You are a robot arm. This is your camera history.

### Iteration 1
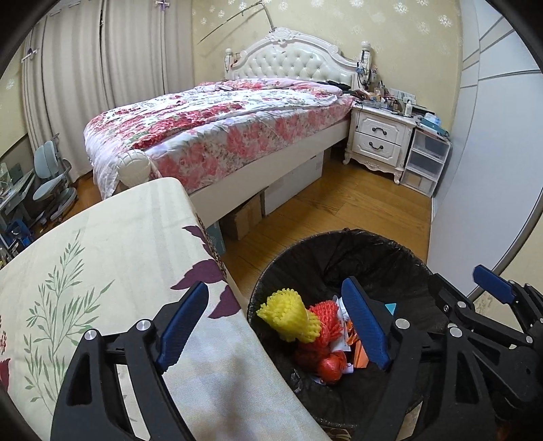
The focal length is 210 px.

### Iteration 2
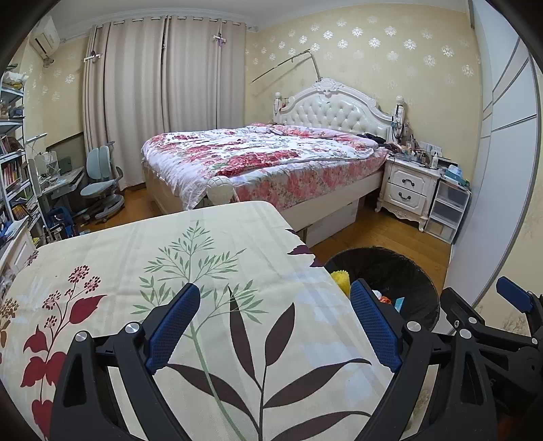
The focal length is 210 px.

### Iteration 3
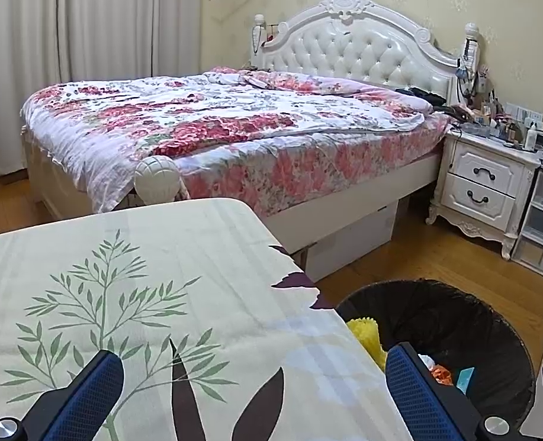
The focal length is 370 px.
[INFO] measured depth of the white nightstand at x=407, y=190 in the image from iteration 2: 1530 mm
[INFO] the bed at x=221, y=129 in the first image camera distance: 623 mm
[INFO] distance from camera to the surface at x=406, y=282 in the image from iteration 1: 268 mm
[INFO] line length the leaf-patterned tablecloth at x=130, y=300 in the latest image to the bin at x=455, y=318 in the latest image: 424 mm
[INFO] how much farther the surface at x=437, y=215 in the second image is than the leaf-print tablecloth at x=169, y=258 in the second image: 1095 mm
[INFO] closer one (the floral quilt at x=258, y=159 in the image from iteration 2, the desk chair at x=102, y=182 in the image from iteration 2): the floral quilt
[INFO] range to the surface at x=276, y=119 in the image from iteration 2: 2846 mm
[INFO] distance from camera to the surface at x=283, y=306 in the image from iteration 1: 205 mm
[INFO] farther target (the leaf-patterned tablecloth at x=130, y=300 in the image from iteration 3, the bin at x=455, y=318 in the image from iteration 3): the bin
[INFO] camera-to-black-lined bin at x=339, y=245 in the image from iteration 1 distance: 310 mm
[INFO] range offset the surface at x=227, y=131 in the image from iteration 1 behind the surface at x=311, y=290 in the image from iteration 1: 327 mm
